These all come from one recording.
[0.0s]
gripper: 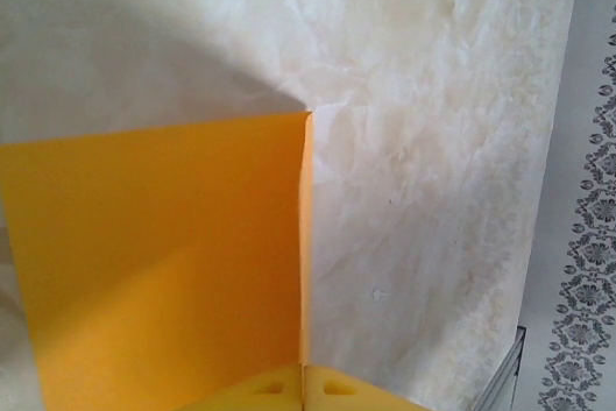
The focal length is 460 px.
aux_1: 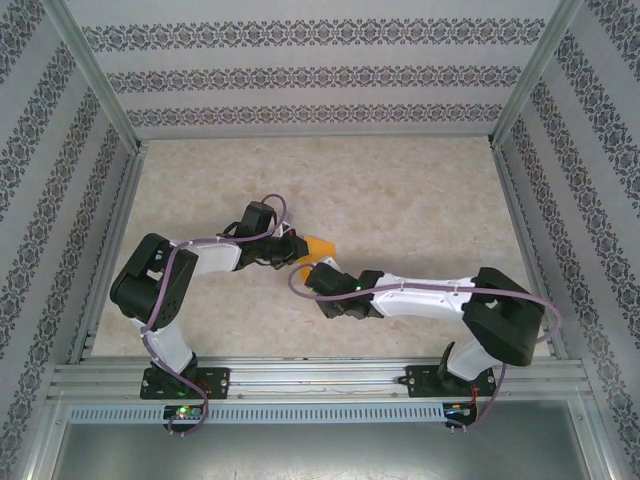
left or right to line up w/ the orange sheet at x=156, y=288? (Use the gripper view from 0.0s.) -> left
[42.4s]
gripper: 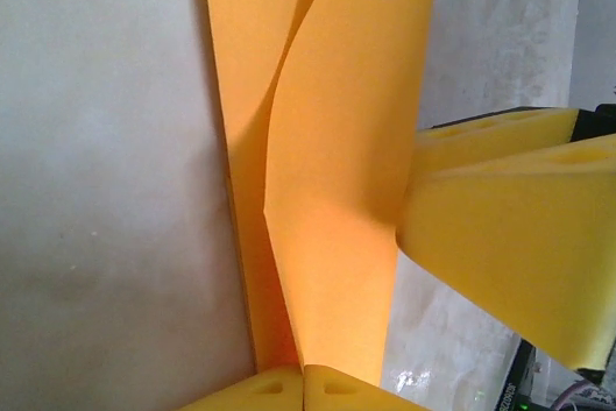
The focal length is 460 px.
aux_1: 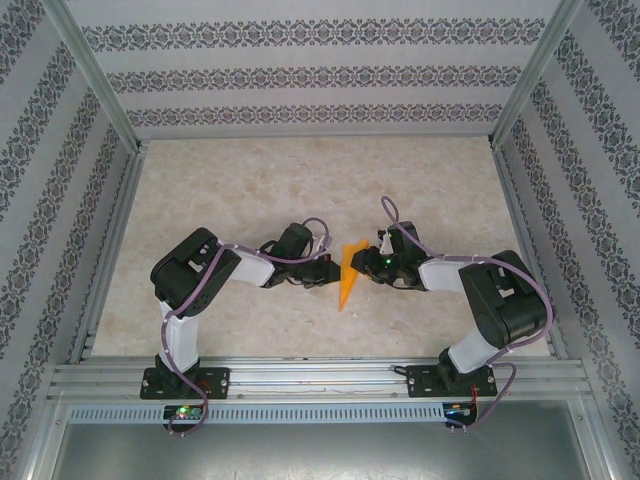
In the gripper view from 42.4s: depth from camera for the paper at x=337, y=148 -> about 9.0 cm
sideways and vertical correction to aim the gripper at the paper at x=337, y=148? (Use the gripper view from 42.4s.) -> 0.6 cm to the right; 4.5 cm up
